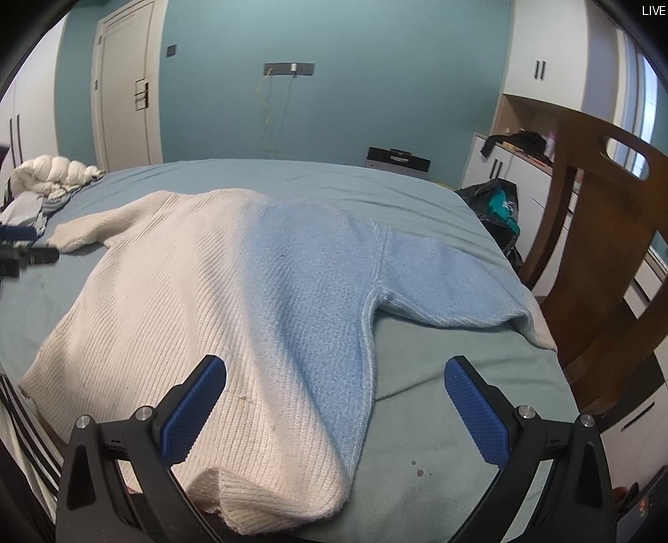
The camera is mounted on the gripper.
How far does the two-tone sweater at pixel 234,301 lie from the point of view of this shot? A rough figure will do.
33 centimeters
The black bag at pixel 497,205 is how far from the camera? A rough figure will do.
103 centimeters
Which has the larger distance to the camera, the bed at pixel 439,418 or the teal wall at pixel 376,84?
The teal wall
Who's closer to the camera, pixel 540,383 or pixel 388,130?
Pixel 540,383
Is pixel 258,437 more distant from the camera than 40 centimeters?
No
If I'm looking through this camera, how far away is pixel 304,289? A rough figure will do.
38 centimeters
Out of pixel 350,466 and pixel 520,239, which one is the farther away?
Pixel 520,239
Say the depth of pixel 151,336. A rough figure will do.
27 centimeters
